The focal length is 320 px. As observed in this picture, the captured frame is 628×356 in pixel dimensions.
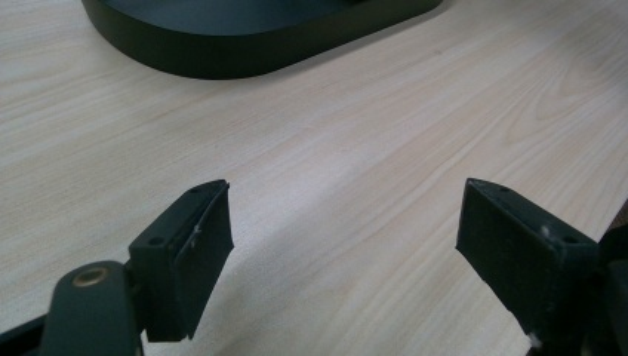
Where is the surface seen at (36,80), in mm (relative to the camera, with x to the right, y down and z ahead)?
(-136, -48, 157)

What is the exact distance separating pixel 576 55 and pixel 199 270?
339mm

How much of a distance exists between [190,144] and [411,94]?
0.137m

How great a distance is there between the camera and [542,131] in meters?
0.212

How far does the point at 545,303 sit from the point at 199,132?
0.491ft

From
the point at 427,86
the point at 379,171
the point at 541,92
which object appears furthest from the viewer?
the point at 541,92

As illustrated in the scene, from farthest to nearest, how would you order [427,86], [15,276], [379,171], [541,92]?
1. [541,92]
2. [427,86]
3. [379,171]
4. [15,276]

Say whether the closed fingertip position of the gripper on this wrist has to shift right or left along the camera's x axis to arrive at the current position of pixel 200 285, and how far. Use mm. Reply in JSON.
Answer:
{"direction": "left", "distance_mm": 37}

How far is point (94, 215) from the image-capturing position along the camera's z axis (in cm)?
13.2

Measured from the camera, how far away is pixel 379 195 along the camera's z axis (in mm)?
163

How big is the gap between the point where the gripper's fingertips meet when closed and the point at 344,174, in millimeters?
53

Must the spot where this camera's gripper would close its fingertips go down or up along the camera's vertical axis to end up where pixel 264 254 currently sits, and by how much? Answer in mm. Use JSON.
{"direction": "down", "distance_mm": 26}

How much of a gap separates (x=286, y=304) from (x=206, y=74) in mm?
126

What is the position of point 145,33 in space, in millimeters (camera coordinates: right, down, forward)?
(-81, -70, 155)

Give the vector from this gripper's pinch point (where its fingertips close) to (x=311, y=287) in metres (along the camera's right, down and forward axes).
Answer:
(-0.011, 0.039, 0.022)

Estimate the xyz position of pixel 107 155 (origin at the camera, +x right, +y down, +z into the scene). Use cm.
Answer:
(-9.4, -1.0, 14.6)

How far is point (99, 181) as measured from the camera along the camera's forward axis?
13.9 centimetres

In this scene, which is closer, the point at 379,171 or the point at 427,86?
the point at 379,171

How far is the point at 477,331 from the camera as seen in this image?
0.138 meters

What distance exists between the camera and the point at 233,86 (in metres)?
0.179

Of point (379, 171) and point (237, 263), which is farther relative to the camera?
point (379, 171)

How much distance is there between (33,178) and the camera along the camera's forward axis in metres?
0.134

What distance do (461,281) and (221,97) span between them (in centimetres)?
15.2

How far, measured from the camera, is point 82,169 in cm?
14.0

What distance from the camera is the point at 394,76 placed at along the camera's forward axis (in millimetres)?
210

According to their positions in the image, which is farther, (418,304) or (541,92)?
(541,92)

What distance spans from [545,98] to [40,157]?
30.6 centimetres
